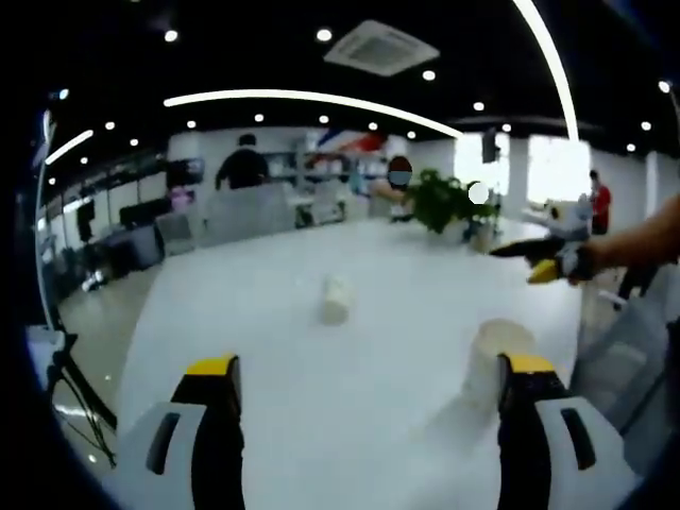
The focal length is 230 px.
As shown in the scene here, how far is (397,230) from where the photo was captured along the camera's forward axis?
1142 mm

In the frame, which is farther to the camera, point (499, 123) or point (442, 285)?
point (499, 123)

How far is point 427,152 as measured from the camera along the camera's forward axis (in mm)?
6139

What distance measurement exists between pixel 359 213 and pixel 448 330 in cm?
301.0

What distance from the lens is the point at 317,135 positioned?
5.004 meters

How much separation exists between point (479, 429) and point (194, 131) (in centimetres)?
566.8

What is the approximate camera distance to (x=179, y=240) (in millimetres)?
1535

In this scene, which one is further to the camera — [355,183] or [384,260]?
[355,183]

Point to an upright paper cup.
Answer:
(495, 356)

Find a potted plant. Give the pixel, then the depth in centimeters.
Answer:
[446, 199], 74.5 centimeters

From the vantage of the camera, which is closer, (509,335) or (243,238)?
(509,335)

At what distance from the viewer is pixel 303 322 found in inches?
15.87

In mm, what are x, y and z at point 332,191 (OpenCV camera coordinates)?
(-431, -960, 3016)

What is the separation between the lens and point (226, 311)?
0.418 metres

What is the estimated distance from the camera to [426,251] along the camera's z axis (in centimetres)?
80.9

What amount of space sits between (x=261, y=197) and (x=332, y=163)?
487.1 centimetres

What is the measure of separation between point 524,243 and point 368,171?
20.052 ft

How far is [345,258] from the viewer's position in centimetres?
73.6

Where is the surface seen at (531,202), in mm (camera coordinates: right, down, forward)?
(3976, -1388, 4131)
